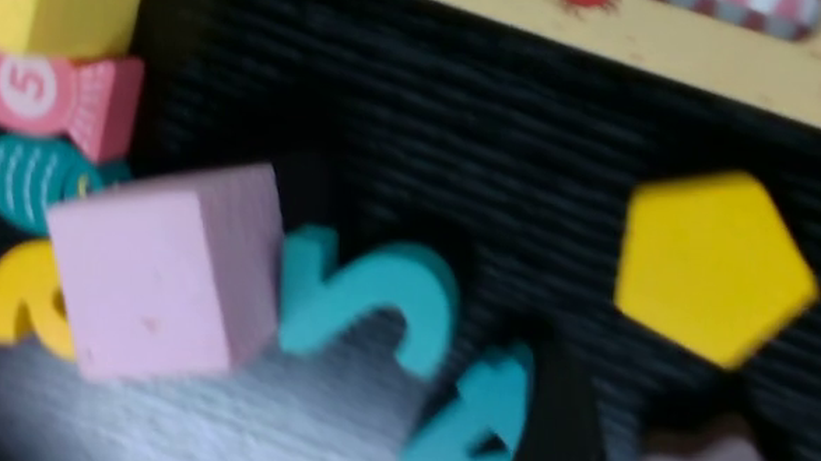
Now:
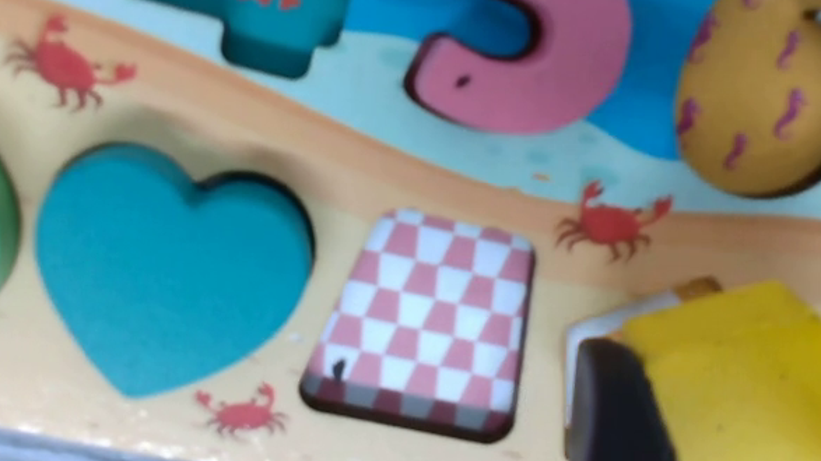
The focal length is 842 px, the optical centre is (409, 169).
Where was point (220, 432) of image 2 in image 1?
[566, 9]
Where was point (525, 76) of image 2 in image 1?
out of view
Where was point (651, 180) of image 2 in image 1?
out of view
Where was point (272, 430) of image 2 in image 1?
[607, 12]
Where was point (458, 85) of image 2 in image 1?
out of view
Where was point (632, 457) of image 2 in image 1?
on the gripper
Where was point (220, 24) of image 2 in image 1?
out of view
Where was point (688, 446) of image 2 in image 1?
out of view
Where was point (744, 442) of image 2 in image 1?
out of view
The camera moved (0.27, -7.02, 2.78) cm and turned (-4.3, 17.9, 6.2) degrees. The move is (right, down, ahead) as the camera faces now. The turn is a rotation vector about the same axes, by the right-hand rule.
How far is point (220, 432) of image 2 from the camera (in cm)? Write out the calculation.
Match in image 1: (566, 9)
Lens distortion: small
Corrected for the turn = (566, 9) rotated by (4.3, -17.9, -6.2) degrees = (279, -59)
Parallax in y = -59 - 432 = -491 px
Pixels from centre = -59 - 169 = -228 px
Depth = (focal length * move down - pixels from centre * move ahead) / parallax = (842 * (-7.02) - (-228) * 2.78) / (-491) = (-5910.84 - (-633.84)) / (-491) = -5277 / (-491) = 10.7 cm
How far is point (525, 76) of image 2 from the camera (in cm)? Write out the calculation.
Match in image 1: out of view, so can't triangulate
Estimated depth: about 9.5 cm
